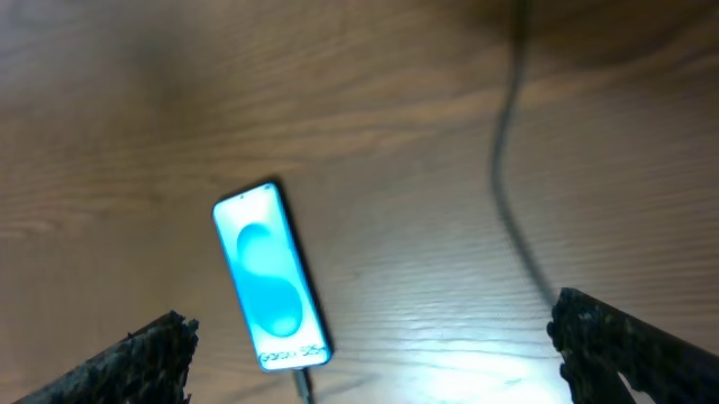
* **the phone range from camera (centimeters):** 30.9
* **the phone overall length (centimeters):** 15.8
